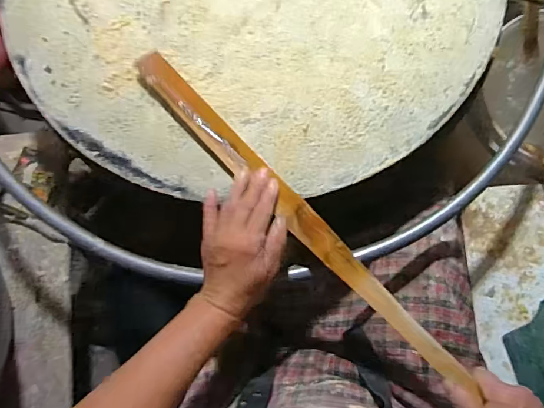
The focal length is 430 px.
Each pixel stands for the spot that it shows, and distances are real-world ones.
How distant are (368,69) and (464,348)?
14.29 inches

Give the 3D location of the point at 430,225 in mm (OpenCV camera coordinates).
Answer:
(190, 27, 492)

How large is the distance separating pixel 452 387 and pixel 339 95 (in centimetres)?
35.0

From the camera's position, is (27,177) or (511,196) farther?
(27,177)

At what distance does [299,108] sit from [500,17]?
276 mm

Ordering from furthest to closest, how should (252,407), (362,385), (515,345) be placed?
(515,345)
(362,385)
(252,407)

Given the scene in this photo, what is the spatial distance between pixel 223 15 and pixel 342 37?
0.151 m

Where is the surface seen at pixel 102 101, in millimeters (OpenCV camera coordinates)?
(-199, -120, 553)

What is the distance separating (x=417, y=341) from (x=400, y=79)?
0.307 meters

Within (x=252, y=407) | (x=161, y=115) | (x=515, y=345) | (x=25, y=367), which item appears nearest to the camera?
(x=252, y=407)

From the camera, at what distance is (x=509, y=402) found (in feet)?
1.280

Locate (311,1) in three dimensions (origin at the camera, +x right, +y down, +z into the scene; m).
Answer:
(0.054, -0.249, 0.552)

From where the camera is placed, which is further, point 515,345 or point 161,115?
point 515,345

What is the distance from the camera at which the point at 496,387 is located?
40.4 cm

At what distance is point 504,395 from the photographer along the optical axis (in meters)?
0.396

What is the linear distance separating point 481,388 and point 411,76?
0.362 m

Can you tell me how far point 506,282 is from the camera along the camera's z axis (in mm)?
622

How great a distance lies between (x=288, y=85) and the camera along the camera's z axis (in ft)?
1.741

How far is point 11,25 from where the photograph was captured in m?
0.591

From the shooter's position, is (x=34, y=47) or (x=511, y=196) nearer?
(x=34, y=47)

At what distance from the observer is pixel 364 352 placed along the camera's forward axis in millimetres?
557

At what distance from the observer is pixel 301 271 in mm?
493

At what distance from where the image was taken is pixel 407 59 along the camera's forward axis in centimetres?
52.3
